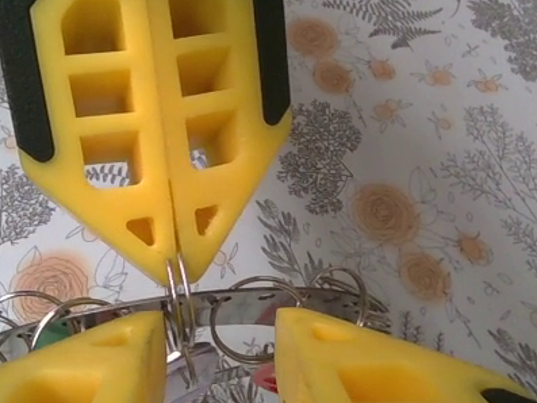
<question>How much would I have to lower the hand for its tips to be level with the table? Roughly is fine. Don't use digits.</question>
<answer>eighteen centimetres</answer>
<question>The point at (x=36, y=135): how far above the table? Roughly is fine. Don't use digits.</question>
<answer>twenty centimetres</answer>
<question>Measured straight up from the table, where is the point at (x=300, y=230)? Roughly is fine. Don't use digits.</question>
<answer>zero centimetres</answer>
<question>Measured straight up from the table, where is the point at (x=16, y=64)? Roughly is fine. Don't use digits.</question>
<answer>twenty-one centimetres</answer>
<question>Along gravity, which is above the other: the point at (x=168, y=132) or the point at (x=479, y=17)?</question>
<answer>the point at (x=168, y=132)</answer>
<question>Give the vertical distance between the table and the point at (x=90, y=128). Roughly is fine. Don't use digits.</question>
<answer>twenty centimetres</answer>
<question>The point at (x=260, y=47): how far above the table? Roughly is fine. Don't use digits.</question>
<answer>twenty-one centimetres</answer>
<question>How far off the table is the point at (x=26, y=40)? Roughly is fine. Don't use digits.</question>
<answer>twenty-one centimetres</answer>
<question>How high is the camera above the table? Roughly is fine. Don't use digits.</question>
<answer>twenty-eight centimetres</answer>
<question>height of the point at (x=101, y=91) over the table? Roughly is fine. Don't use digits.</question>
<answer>twenty centimetres</answer>
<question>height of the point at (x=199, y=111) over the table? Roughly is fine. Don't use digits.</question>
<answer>twenty centimetres</answer>
